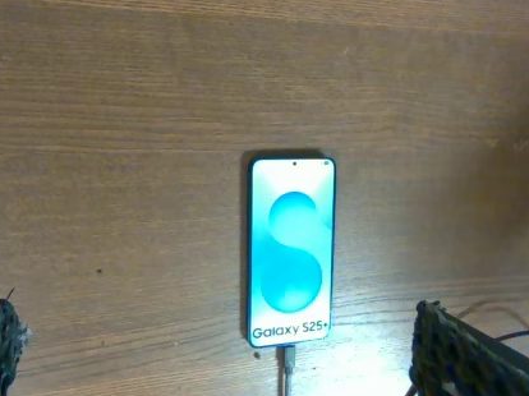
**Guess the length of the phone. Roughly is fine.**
about 156 millimetres

